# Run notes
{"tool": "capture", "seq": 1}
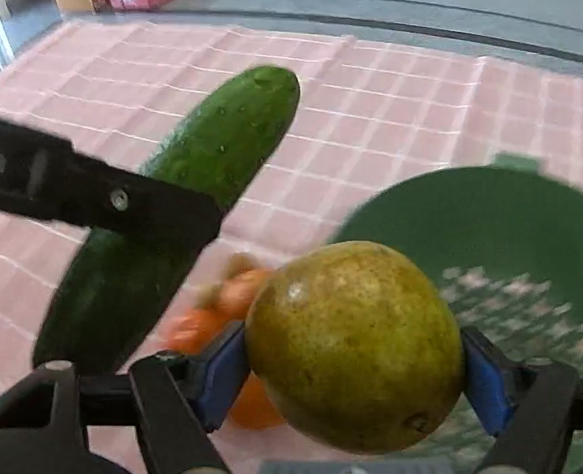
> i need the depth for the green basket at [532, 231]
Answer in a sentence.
Its depth is about 30.6 centimeters.
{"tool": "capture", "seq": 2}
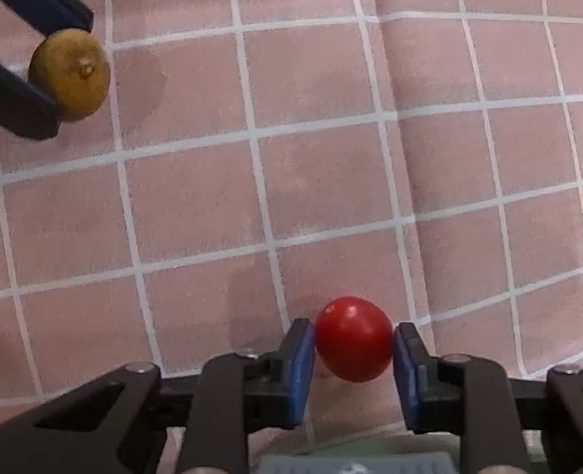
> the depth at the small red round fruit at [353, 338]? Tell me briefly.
Looks like 14.9 centimeters.
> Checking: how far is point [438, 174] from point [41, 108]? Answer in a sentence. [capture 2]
I get 14.0 centimeters.
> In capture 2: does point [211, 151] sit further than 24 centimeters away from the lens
No
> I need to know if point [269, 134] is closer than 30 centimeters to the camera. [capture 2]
Yes
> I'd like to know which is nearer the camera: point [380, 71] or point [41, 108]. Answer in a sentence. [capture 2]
The nearer one is point [41, 108].
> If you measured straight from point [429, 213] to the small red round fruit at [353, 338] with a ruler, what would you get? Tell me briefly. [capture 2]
About 6.3 centimeters, straight-line.
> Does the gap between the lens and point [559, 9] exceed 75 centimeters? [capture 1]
Yes
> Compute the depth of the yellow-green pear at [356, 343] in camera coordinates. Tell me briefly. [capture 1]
Maybe 11.0 centimeters.
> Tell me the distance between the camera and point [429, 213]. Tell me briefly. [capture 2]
18.6 centimeters, roughly.
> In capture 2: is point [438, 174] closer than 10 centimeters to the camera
No
